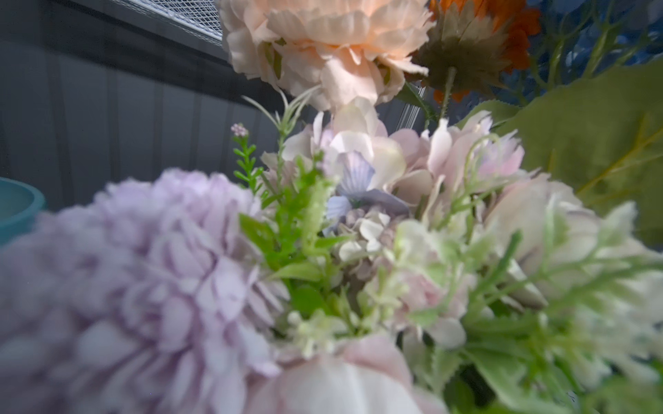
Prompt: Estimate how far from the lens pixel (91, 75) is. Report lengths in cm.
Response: 32.8 centimeters.

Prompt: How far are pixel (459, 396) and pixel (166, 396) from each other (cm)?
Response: 6.8 centimeters.

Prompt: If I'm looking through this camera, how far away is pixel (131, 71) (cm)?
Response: 34.9 centimeters.

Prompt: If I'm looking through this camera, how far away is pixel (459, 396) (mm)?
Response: 61 millimeters.

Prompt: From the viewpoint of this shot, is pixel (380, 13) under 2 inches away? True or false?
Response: False.

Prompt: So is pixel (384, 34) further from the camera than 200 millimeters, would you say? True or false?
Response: False.

